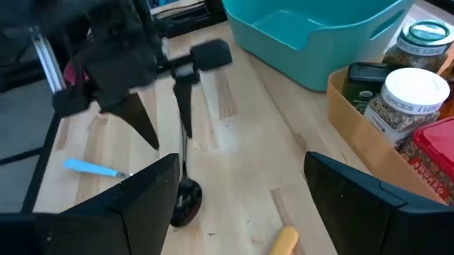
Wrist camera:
1. If a sensor reports each object's distance from the lens in meters, which reading would be higher, the white lid or the teal handle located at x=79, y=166?
the teal handle
2. If the robot kept only the right half of the image, would the white lid still be visible?
yes
3. If this photo were mirrored left-to-right, would the white lid appear on the right or left of the teal handle?
left
4. Does the right half of the photo contain less or more of the teal handle than the left half?
less
5. Cutting the print down the middle and keeping only the left piece, would you still have most of the red-lidded container located at x=428, y=151?
no
